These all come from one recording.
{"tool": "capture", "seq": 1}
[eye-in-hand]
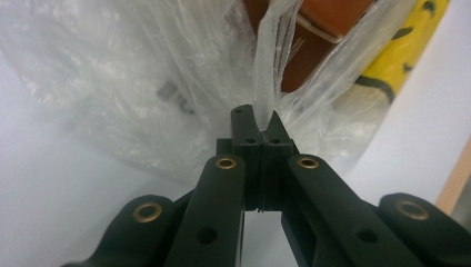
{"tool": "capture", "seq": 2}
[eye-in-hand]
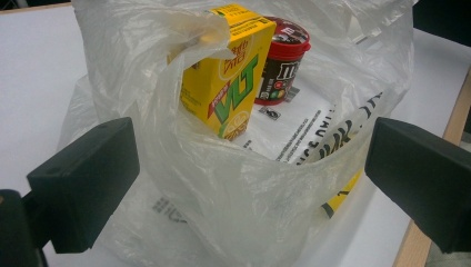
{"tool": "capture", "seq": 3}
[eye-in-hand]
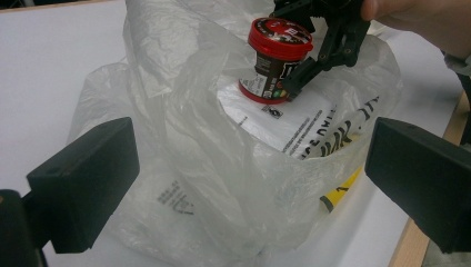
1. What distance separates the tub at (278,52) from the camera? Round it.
I'd estimate 24 cm.
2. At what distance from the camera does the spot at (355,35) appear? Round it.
Roughly 24 cm from the viewpoint.
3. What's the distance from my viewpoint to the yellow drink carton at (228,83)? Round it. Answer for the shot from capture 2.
17 cm.
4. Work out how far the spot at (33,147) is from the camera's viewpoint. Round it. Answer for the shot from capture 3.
Looks like 19 cm.
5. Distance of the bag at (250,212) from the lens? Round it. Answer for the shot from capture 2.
10 cm.
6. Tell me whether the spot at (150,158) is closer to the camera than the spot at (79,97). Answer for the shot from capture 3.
Yes.
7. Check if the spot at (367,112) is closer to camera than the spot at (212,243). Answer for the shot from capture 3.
No.
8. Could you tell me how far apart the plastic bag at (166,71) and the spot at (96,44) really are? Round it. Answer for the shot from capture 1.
Roughly 4 cm.
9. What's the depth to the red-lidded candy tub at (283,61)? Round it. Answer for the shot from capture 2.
About 23 cm from the camera.
